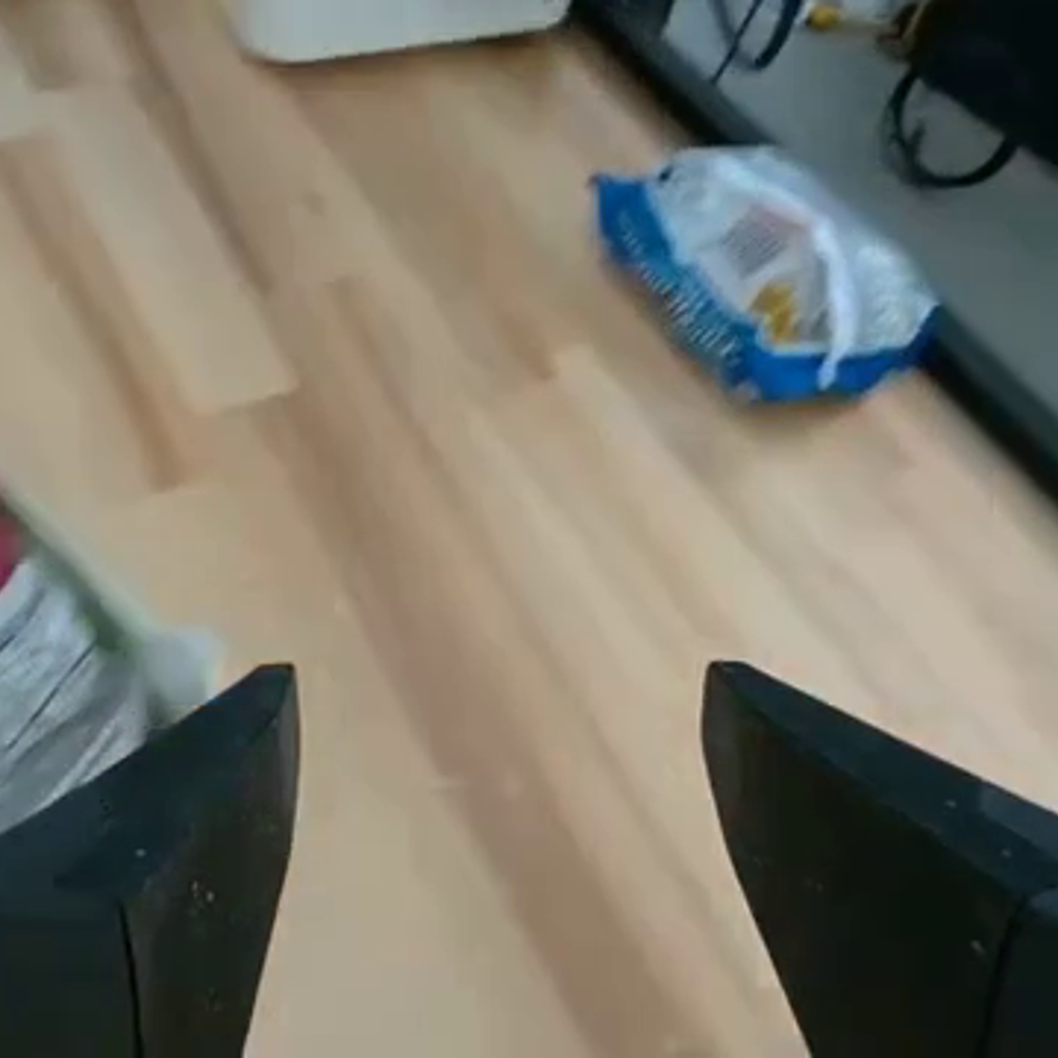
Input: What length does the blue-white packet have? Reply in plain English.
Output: Measured along its longest side, the blue-white packet is about 12.4 centimeters.
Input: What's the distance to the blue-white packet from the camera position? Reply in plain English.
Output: From where the picture was taken, the blue-white packet is about 36.9 centimeters away.
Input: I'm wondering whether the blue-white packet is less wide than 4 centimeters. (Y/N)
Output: N
